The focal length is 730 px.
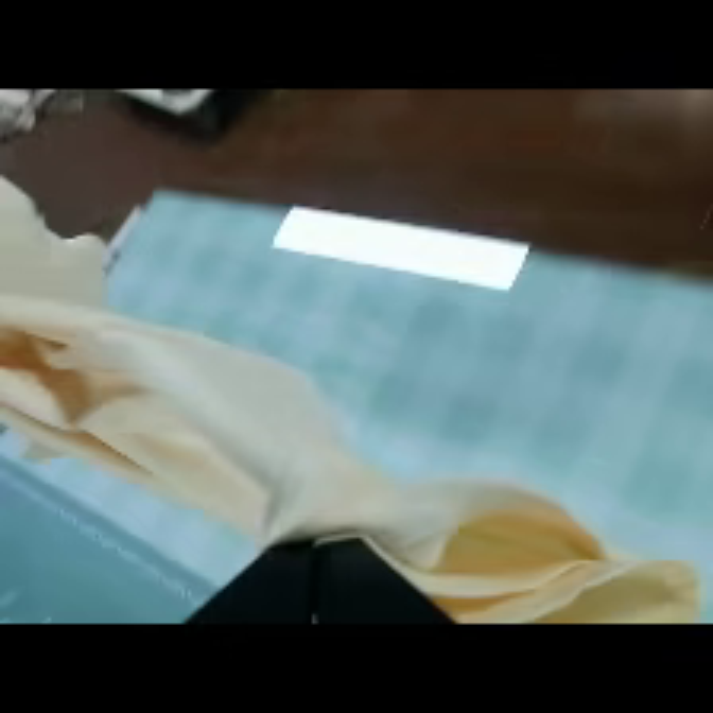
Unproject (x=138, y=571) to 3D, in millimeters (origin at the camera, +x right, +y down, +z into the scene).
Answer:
(-169, 173, 720)

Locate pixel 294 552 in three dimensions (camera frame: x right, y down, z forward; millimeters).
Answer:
(-3, 36, 167)

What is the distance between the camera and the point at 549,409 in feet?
1.937

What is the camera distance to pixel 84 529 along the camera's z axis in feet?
2.553

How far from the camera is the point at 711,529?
0.514 metres

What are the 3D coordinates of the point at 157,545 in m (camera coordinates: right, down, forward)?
(-0.151, 0.149, 0.726)

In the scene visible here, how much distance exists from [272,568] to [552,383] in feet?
1.607

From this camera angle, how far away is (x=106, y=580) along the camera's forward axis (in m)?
0.730

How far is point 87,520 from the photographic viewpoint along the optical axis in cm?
78.2

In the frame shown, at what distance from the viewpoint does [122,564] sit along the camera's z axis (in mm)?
732

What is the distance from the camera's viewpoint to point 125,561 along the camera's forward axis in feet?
2.403

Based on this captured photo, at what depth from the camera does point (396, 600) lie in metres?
0.140

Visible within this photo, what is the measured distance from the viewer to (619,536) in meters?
0.524

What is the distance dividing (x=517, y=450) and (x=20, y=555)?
543 mm
